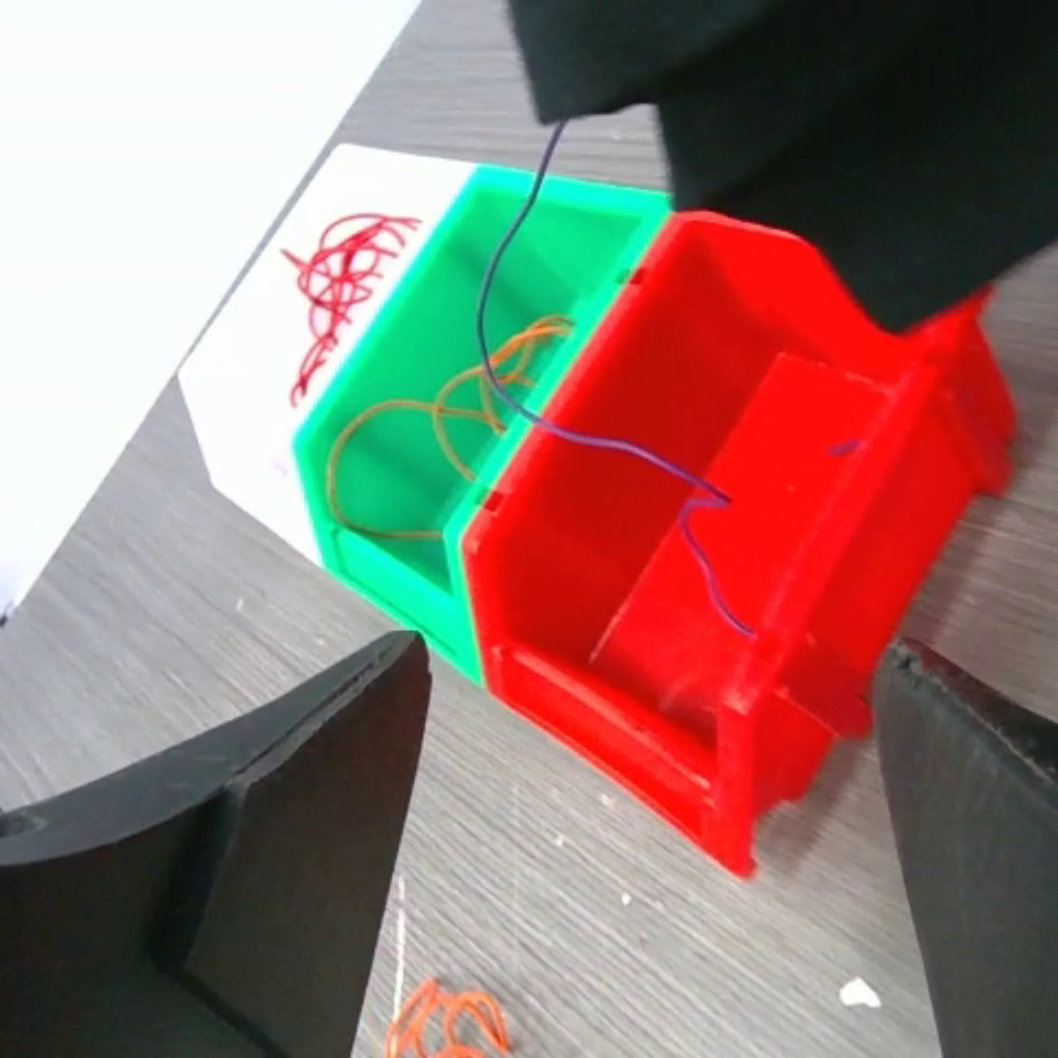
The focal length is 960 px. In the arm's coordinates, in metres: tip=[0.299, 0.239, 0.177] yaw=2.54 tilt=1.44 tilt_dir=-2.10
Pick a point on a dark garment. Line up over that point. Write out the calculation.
Dark garment: pixel (1008, 87)
Spot straight below the gripper: (928, 864)
Offset right in the image ≈ 0.073 m
Offset up in the image ≈ 0.046 m
Image right, in the arm's axes = (cos(yaw), sin(yaw)) = (cos(2.54), sin(2.54)) = (-0.824, 0.566)
Image up, in the arm's axes = (-sin(yaw), cos(yaw)) = (-0.566, -0.824)
Move = offset right * image right + offset up * image up = 0.073 * (-0.824, 0.566) + 0.046 * (-0.566, -0.824) = (-0.086, 0.003) m
New position = tip + move = (0.299, 0.239) + (-0.086, 0.003) = (0.213, 0.242) m
Distance to move = sqrt((-0.086)^2 + 0.003^2) = 0.086 m
Lined up to begin with (within 0.02 m)? 0.086 >= 0.02, so no
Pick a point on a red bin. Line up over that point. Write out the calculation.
Red bin: pixel (840, 419)
Spot straight below the gripper: (928, 864)
Offset right in the image ≈ -0.005 m
Offset up in the image ≈ 0.154 m
Image right, in the arm's axes = (cos(yaw), sin(yaw)) = (cos(2.54), sin(2.54)) = (-0.824, 0.566)
Image up, in the arm's axes = (-sin(yaw), cos(yaw)) = (-0.566, -0.824)
Move = offset right * image right + offset up * image up = -0.005 * (-0.824, 0.566) + 0.154 * (-0.566, -0.824) = (-0.083, -0.130) m
New position = tip + move = (0.299, 0.239) + (-0.083, -0.130) = (0.216, 0.109) m
Distance to move = sqrt((-0.083)^2 + (-0.130)^2) = 0.154 m
Lined up to begin with (within 0.02 m)? 0.154 >= 0.02, so no
